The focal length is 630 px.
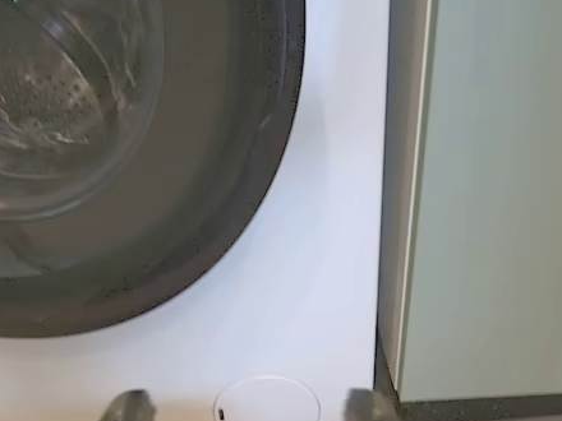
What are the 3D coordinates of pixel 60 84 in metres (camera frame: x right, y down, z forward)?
(-0.174, -0.098, 0.502)

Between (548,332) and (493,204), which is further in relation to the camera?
(548,332)

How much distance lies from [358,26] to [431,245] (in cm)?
20.7

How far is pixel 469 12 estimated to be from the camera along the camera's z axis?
0.49m

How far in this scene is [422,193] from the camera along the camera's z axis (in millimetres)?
554

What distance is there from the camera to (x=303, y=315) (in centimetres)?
58.7

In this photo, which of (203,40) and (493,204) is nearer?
(203,40)

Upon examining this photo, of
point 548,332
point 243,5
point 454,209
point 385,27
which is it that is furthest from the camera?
point 548,332

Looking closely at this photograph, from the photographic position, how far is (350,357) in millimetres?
613

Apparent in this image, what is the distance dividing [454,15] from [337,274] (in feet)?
0.74

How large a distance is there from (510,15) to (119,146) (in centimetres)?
31.0

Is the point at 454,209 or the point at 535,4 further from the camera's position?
the point at 454,209

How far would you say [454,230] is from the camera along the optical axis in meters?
0.57

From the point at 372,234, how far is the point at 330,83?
13.6 cm

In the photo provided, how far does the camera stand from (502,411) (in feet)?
2.25

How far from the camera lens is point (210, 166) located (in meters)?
0.48

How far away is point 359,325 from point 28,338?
0.30 m

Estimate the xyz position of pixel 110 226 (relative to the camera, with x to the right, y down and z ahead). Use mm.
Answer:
(-140, 13, 508)

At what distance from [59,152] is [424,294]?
351 millimetres

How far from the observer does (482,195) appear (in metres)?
0.56

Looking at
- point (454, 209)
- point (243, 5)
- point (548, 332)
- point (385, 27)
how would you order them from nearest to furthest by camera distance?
point (243, 5), point (385, 27), point (454, 209), point (548, 332)

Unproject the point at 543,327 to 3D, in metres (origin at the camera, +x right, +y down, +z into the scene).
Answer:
(0.256, 0.116, 0.627)

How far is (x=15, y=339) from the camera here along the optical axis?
58.6 cm
